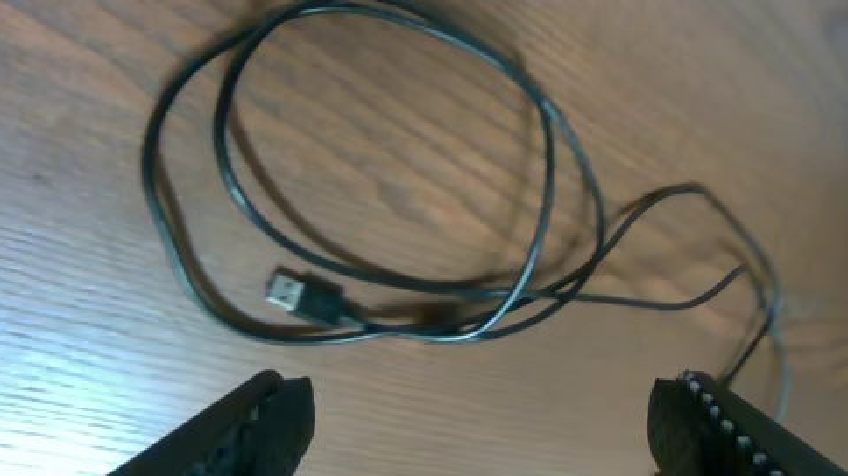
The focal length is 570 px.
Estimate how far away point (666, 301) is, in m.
0.376
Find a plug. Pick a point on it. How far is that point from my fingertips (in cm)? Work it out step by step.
Where the fingertips would meet: pixel (478, 405), depth ≈ 9.5 cm
Plug: pixel (310, 298), depth ≈ 24.7 cm
Ahead = object depth - fingertip depth = 24.7 - 9.5 = 15.2 cm
Right of the fingertips ≈ -7.4 cm
Down from the fingertips ≈ 0.7 cm
Straight-line distance = sqrt(ahead^2 + right^2 + down^2) = sqrt(15.2^2 + (-7.4)^2 + 0.7^2) = 16.9 cm
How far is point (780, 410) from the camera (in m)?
0.468
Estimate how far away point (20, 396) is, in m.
0.202
